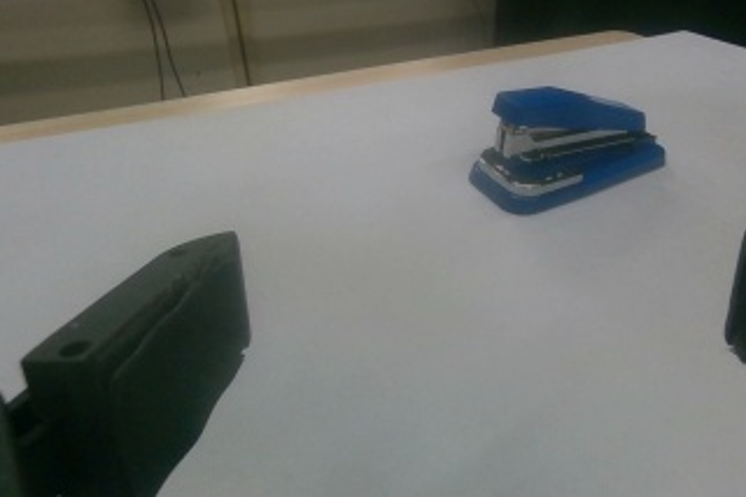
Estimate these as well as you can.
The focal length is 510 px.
The estimated width of the stapler at (574, 143) is 67 millimetres.
At its longest, the stapler at (574, 143) measures roughly 116 millimetres.
